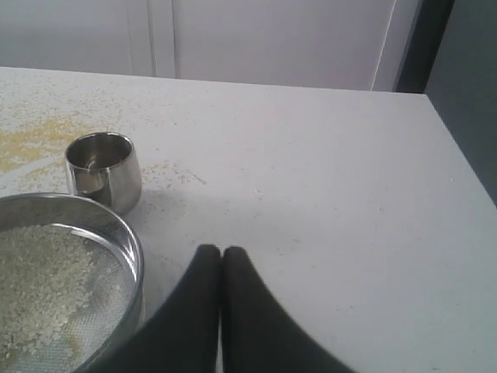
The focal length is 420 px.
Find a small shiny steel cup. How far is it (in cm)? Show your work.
Location: (104, 172)
Edges: (66, 173), (140, 173)
Span in pixels = 140 - 66 = 74 px
Real span ≈ 7.7 cm
Depth = focal length * real span / span in pixels = 420 * 7.7 / 74 = 43.7 cm
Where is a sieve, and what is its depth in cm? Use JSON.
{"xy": [99, 327], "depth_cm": 36.3}
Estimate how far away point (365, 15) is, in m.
0.92
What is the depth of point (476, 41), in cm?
70.7
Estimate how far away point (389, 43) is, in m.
0.94
